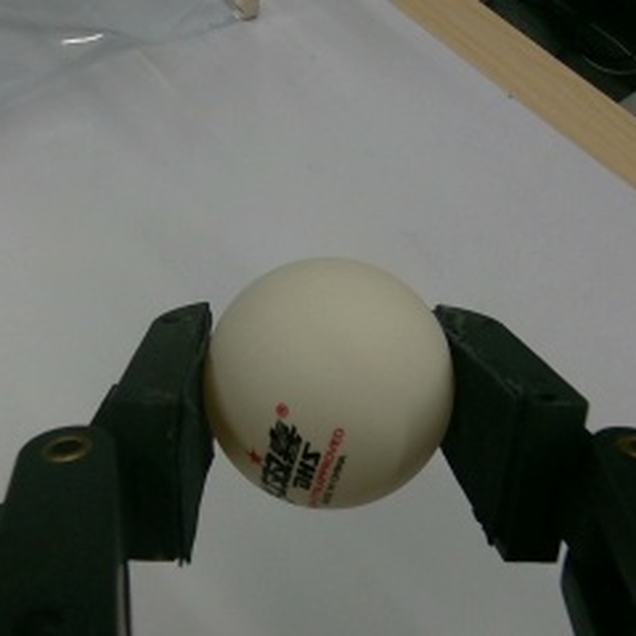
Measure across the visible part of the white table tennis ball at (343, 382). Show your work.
Actual size ≈ 3.5 cm
Edges: (205, 382), (451, 382)
Size in pixels = 451 − 205 = 246 px
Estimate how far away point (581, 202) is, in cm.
30.3
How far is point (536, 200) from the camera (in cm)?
29.8
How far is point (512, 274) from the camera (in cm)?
27.1
